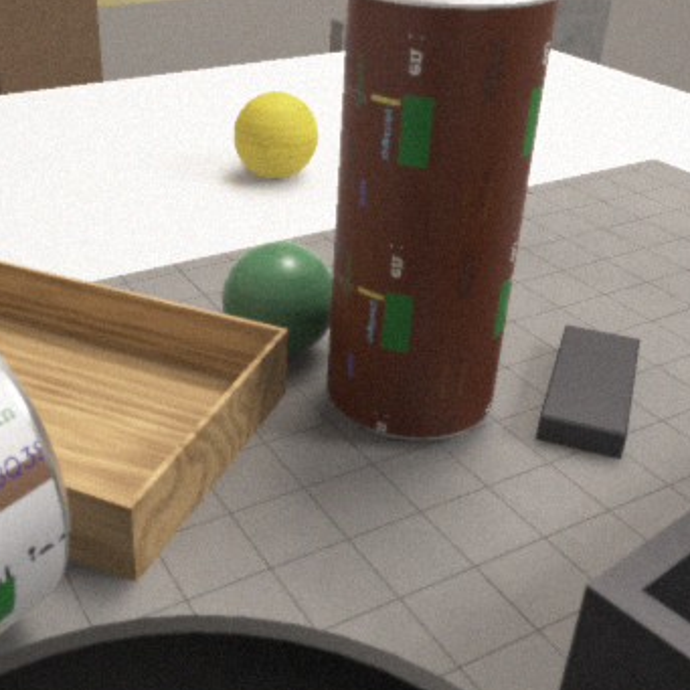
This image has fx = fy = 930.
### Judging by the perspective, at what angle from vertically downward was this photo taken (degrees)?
59 deg

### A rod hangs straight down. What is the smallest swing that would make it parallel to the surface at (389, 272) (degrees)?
0 deg

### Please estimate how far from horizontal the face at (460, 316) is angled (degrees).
90 deg

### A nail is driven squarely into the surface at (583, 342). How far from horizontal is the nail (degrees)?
90 deg

